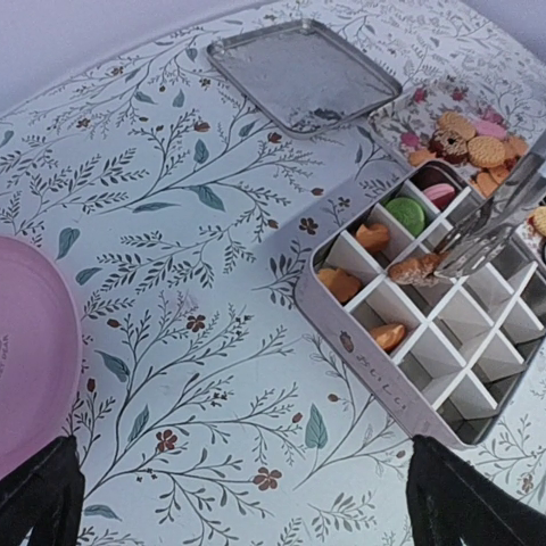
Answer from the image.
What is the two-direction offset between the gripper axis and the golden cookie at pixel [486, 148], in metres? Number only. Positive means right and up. 0.281, 0.051
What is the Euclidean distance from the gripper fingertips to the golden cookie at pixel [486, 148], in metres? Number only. 0.442
